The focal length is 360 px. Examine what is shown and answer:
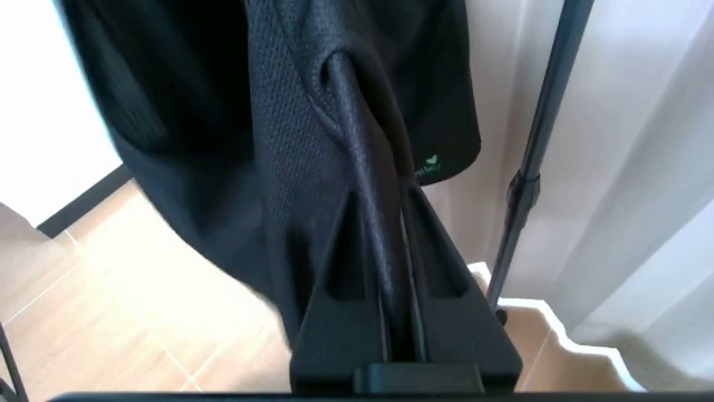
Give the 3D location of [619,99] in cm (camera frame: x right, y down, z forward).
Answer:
(37.9, -14.6, 51.2)

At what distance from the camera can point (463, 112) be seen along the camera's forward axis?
577mm

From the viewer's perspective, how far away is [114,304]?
1.260 m

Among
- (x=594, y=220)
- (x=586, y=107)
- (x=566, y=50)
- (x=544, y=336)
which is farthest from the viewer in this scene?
(x=544, y=336)

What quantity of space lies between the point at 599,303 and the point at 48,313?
173.7 cm

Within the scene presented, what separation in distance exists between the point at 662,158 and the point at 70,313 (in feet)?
5.589

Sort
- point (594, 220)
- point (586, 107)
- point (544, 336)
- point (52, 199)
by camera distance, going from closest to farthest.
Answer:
point (586, 107), point (594, 220), point (544, 336), point (52, 199)

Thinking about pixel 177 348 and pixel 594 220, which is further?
pixel 177 348

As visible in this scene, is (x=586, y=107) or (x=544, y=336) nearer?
(x=586, y=107)

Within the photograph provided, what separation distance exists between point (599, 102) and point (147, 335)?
1357 millimetres

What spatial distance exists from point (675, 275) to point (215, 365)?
45.53 inches

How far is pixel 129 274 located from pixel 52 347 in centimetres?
31.4

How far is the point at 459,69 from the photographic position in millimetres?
535

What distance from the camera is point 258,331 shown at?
1.130m

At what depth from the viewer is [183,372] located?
1084 millimetres

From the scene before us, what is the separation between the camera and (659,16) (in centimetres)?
41.7

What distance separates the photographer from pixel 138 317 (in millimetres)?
1213

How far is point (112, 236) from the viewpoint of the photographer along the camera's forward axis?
1.450 m

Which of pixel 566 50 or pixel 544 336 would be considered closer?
pixel 566 50

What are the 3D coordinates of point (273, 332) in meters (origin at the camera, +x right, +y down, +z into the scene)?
(-0.255, 0.407, 1.123)

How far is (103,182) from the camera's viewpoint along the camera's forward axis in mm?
1540

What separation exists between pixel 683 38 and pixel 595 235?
0.414 m

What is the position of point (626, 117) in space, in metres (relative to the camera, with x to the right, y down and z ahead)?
(0.399, -0.124, 0.525)
